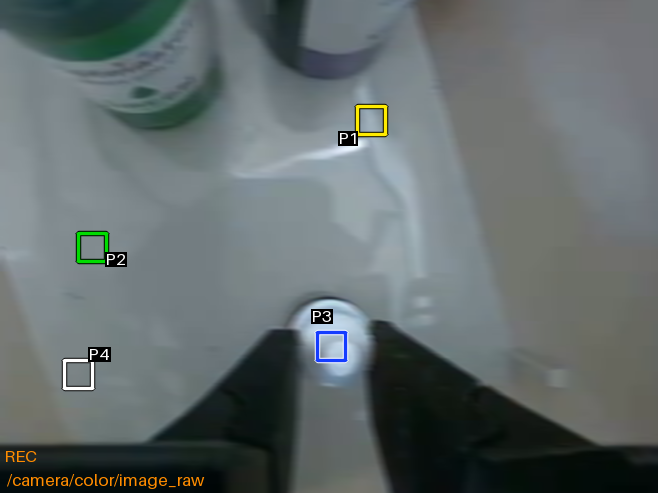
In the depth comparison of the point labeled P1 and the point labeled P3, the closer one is the point labeled P3.
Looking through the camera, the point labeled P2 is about 127 mm away.
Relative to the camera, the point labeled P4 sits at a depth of 128 mm.
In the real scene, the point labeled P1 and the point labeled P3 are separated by 67 mm, point to point.
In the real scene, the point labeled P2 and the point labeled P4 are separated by 35 mm, point to point.
